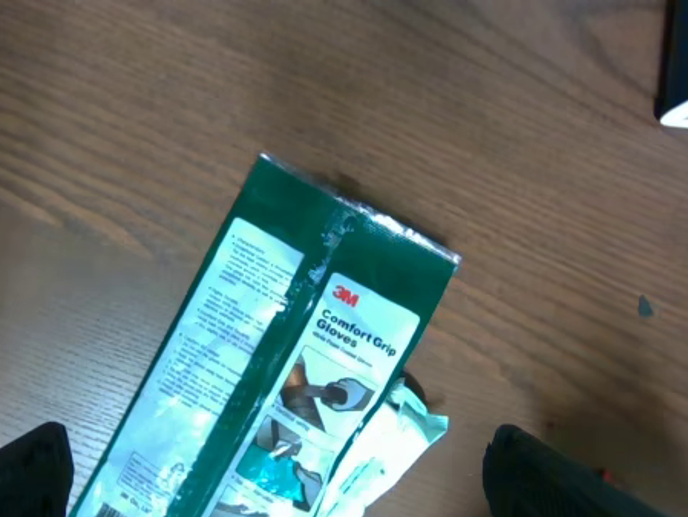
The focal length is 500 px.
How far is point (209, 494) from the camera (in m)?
0.297
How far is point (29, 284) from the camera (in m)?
0.311
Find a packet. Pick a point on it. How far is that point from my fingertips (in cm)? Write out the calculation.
Where the fingertips would meet: at (269, 453), depth ~ 9.5 cm
Packet: at (317, 290), depth ~ 29.9 cm
Forward = object depth - fingertip depth = 29.9 - 9.5 = 20.4 cm
Right of the fingertips ~ 2.7 cm
Down from the fingertips ~ -2.6 cm
Straight-line distance = sqrt(forward**2 + right**2 + down**2) = sqrt(20.4**2 + 2.7**2 + (-2.6)**2) = 20.7 cm
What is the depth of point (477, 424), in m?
0.335
